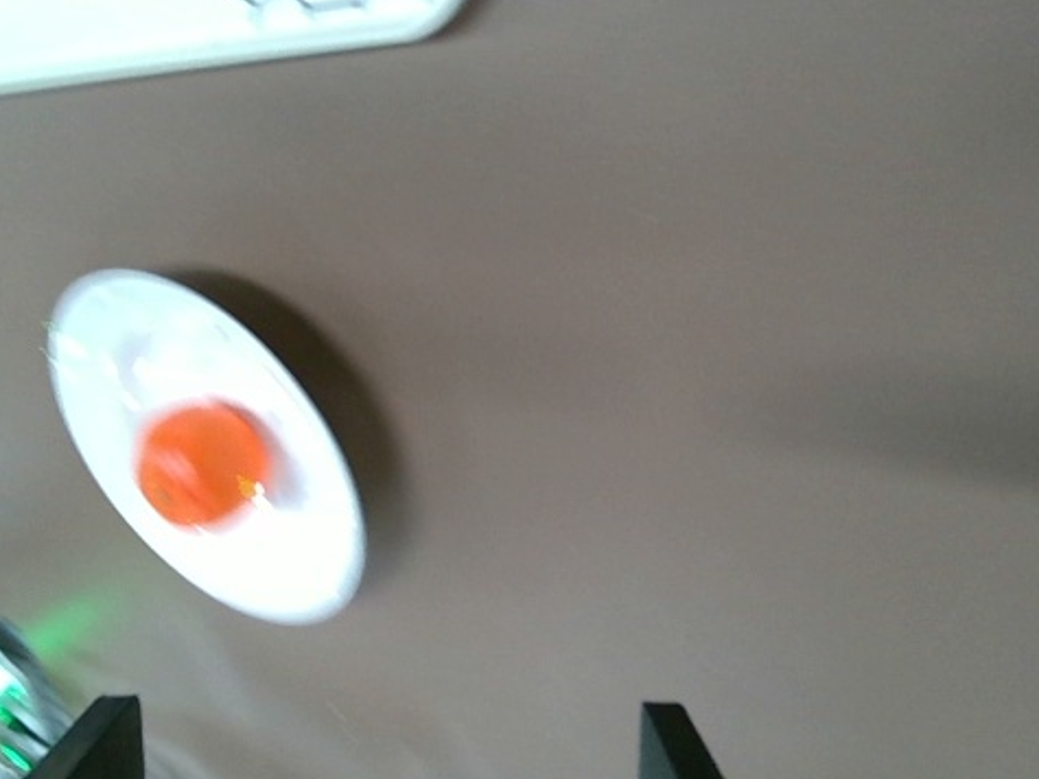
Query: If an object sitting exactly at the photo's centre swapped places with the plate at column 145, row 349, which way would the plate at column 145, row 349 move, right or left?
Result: right
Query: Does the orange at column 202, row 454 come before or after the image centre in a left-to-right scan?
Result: before
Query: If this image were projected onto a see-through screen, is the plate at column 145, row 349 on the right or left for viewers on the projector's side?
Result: left
